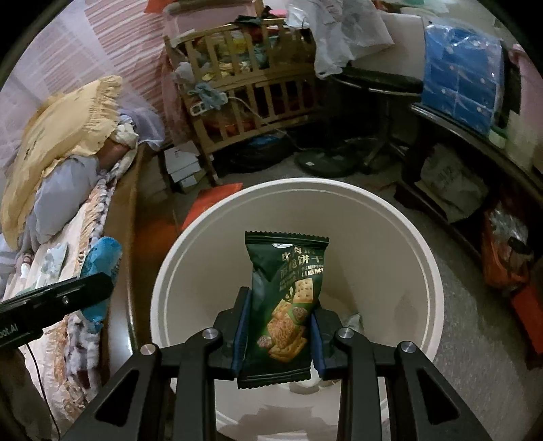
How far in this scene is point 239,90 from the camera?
78.9cm

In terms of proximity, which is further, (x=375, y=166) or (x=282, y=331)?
(x=375, y=166)

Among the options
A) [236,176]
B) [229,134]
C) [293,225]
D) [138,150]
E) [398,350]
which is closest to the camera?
[398,350]

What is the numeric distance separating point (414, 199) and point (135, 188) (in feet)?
3.071

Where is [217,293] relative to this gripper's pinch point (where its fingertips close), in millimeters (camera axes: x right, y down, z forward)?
(-76, 36, 140)

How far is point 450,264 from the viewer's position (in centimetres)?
54.9

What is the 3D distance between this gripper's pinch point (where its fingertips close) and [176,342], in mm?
114

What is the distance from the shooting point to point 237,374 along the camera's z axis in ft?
0.214

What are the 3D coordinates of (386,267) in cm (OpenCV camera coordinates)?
(13.3, 3.3, 21.9)

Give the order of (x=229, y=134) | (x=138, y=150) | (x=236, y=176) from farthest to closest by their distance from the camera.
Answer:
1. (x=236, y=176)
2. (x=229, y=134)
3. (x=138, y=150)

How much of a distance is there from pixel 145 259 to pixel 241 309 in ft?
0.822

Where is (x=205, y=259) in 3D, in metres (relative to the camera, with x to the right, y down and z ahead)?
(-0.079, 0.023, 0.238)

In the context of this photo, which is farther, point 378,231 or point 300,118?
point 300,118

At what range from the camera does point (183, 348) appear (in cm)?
6.7

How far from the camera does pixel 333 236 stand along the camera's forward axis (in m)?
0.273

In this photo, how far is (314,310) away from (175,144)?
151.7 centimetres

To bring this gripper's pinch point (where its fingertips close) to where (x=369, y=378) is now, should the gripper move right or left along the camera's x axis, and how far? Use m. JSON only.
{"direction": "right", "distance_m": 0.029}

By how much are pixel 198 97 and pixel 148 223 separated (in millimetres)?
689

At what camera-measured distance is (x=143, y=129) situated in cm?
57.2

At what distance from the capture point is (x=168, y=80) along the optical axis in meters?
0.971

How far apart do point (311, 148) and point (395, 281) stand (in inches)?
42.67

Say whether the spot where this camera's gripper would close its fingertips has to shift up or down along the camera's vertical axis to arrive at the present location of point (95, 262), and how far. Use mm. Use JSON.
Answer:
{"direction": "up", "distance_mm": 21}

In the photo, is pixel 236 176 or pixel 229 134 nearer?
pixel 229 134

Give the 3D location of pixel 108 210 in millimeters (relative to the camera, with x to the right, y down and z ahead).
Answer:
(-325, -58, 318)

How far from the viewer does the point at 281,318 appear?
0.092m

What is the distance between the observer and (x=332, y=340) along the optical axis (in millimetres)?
74
